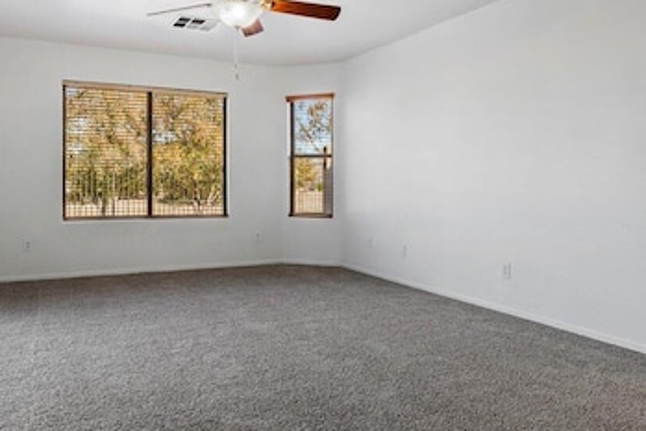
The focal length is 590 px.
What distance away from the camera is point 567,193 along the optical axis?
4.45 meters

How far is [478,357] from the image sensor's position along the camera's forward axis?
3.80 metres

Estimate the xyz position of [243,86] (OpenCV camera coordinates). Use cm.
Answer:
(-103, -169, 760)

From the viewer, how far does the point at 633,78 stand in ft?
12.9

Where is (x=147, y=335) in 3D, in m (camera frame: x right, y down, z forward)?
(-1.27, 0.86, 4.29)

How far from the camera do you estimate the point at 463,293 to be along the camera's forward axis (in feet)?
18.1

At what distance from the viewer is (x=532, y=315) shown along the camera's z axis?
15.7 ft

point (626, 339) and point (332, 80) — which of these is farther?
point (332, 80)

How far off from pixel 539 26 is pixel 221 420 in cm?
375

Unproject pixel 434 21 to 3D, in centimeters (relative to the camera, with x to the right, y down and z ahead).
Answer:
(107, -188, 567)

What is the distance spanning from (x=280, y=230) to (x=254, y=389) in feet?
15.6

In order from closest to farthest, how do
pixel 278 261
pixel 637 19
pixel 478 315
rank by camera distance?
pixel 637 19, pixel 478 315, pixel 278 261

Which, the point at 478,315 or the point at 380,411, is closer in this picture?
the point at 380,411

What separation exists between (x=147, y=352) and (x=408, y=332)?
185cm

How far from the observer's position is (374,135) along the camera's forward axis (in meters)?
6.83

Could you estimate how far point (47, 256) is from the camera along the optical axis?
6682 mm

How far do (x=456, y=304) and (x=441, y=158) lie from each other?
1402mm

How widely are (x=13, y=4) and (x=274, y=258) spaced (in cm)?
427

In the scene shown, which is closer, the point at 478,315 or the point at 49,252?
the point at 478,315

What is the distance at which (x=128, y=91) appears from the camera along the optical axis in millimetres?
6980

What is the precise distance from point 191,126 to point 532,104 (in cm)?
426

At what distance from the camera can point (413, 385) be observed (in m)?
3.30

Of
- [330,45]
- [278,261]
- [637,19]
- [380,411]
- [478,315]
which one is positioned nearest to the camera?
[380,411]
